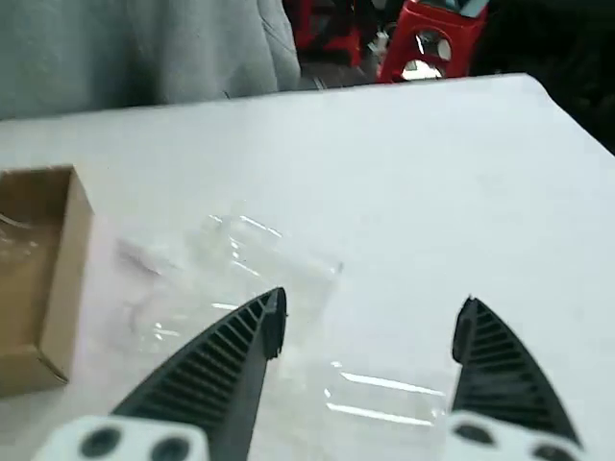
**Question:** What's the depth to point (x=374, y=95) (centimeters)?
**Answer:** Approximately 49 centimeters.

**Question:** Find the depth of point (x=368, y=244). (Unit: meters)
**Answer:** Around 0.35 meters.

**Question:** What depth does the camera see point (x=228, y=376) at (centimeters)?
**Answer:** 10 centimeters from the camera.

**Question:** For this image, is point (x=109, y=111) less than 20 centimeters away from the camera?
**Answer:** no

